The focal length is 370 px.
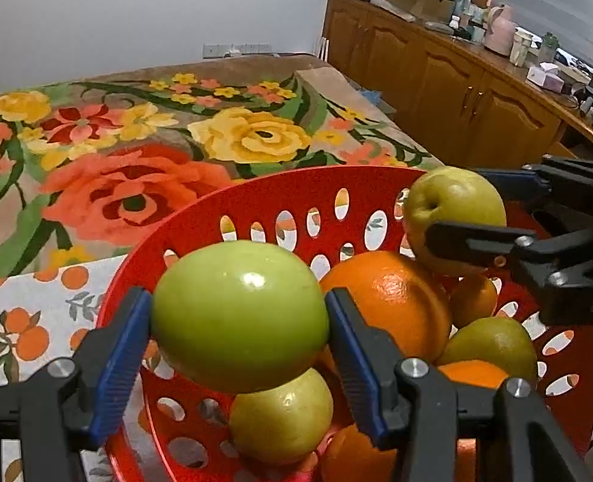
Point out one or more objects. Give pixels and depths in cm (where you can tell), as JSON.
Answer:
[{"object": "green apple", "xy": [241, 314], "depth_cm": 9.6}, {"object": "red basket", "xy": [148, 275]}]

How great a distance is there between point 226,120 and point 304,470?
93.8 cm

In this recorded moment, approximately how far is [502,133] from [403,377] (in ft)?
4.913

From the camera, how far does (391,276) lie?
186 millimetres

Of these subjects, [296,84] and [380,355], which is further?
[296,84]

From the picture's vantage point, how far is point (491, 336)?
6.48 inches

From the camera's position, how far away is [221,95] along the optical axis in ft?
3.518

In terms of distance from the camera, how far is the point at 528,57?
130.5cm

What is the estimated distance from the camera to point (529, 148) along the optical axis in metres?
1.176

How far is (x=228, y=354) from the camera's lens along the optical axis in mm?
95

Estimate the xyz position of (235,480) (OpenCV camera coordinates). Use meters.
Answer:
(-0.022, 0.106, 0.138)

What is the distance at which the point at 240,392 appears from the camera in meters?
0.106

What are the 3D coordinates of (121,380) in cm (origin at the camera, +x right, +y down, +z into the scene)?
(-4.3, 3.7, 8.2)

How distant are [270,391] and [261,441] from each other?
2.4 cm

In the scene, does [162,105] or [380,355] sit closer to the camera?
[380,355]

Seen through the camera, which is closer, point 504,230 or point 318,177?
point 504,230

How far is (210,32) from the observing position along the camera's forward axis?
1.772m

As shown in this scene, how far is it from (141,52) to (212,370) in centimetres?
202.6
